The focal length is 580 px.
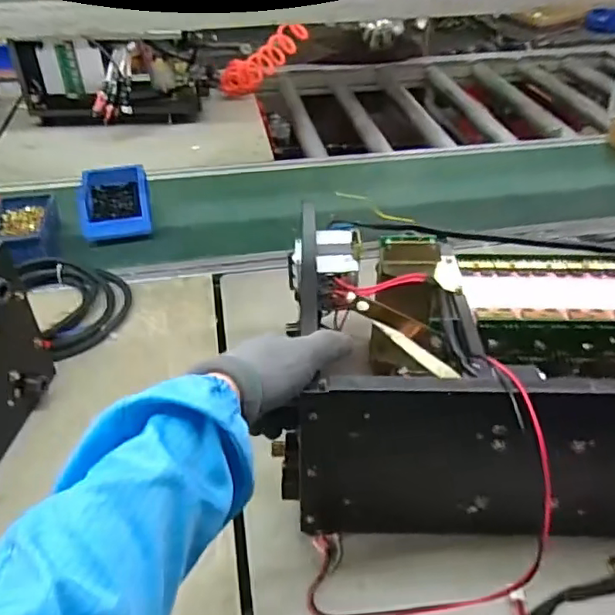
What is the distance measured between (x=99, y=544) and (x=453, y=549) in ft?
1.222

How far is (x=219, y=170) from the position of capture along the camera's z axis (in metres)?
1.211

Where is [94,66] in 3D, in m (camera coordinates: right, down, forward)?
(-0.487, -0.552, 1.318)

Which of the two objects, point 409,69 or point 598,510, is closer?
point 598,510

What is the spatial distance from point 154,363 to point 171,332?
0.187 ft

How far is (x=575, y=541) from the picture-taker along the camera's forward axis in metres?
0.549

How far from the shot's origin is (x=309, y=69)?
5.660 feet

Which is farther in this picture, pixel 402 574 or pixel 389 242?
pixel 389 242

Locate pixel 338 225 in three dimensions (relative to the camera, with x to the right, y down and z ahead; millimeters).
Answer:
(36, -95, 672)

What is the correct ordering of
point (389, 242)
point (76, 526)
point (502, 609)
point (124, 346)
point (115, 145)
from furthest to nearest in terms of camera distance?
1. point (115, 145)
2. point (124, 346)
3. point (389, 242)
4. point (502, 609)
5. point (76, 526)

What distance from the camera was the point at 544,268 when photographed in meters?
0.636

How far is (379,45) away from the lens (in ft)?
4.845

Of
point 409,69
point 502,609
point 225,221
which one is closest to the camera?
point 502,609

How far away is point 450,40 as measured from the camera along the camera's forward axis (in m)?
2.375

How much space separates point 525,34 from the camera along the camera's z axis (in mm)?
1917

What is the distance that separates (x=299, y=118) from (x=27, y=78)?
635 mm

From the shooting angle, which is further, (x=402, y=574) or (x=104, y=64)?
(x=104, y=64)

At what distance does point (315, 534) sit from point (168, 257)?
561mm

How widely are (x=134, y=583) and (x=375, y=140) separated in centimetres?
120.5

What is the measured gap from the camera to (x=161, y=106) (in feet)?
4.418

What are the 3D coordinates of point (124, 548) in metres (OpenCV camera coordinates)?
(-0.091, 0.119, 0.285)

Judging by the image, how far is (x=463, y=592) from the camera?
51.2 cm

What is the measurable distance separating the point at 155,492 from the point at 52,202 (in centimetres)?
84.6
